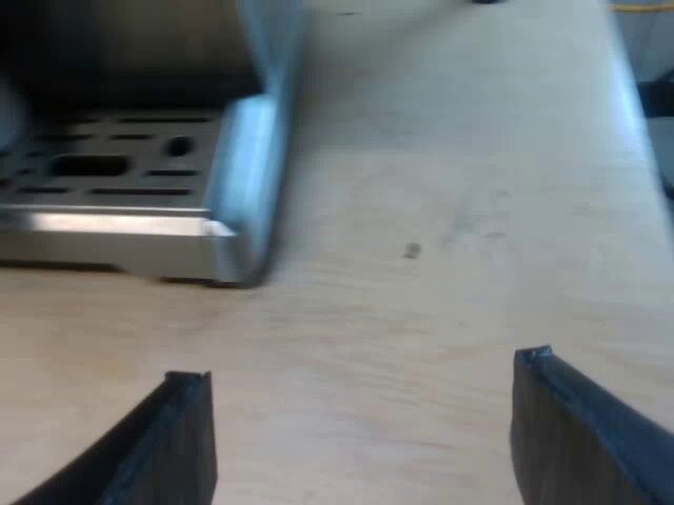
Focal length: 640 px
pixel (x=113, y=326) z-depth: 41.4 cm
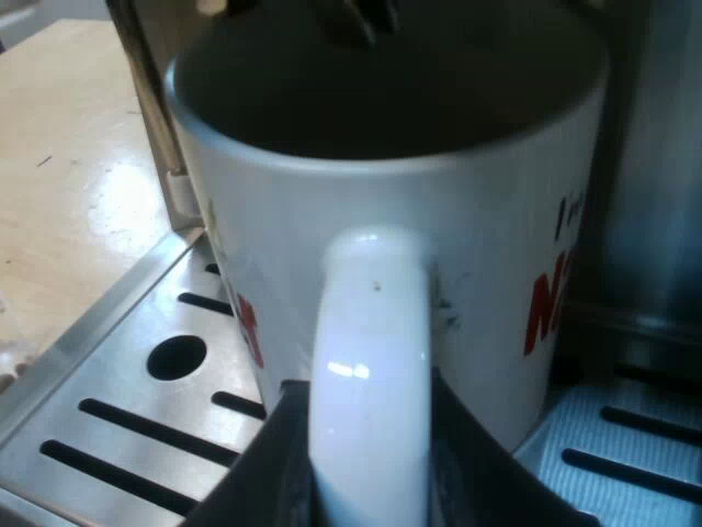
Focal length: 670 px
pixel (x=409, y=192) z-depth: 11.1 cm
